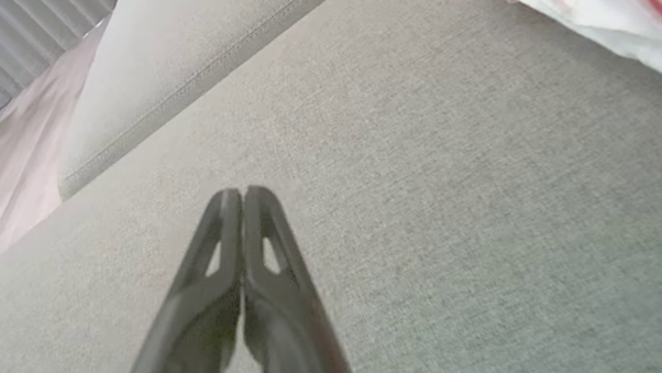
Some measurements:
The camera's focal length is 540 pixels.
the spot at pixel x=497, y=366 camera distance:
0.182 m
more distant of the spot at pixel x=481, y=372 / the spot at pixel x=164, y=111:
The spot at pixel x=164, y=111
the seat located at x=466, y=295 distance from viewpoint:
0.200 m
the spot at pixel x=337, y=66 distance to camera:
0.340 m
